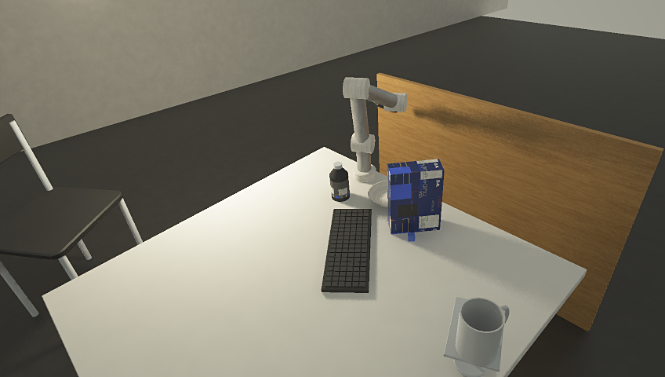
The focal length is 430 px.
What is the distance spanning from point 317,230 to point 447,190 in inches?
30.78

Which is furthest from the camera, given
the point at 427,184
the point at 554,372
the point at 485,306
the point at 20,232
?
the point at 20,232

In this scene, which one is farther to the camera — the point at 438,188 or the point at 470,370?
the point at 438,188

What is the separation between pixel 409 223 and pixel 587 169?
630 mm

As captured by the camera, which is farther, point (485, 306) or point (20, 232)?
point (20, 232)

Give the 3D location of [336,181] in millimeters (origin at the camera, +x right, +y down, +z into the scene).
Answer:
(15, -23, 1463)

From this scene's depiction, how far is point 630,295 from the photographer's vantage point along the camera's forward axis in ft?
5.958

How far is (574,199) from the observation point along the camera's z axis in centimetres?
148.5

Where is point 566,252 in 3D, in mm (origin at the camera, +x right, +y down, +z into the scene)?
(881, 241, 1604)

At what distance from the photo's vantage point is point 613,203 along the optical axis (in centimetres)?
139.0

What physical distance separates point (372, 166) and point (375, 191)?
5.18 inches

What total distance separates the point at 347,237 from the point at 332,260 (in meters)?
0.106

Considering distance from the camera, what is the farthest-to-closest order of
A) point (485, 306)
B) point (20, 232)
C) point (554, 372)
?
point (20, 232)
point (554, 372)
point (485, 306)

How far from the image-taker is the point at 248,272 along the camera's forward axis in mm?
1265

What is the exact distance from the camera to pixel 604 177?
1.376 m

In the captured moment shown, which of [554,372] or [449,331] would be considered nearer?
[449,331]

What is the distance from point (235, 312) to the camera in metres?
1.147

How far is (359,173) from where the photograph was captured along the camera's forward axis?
1.587 meters

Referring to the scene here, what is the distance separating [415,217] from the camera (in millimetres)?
1310

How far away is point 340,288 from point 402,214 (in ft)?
1.004

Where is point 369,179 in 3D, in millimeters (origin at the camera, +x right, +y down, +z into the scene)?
(139, -34, 1588)

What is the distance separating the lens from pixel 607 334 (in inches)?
66.05

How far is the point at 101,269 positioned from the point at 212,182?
1539 millimetres
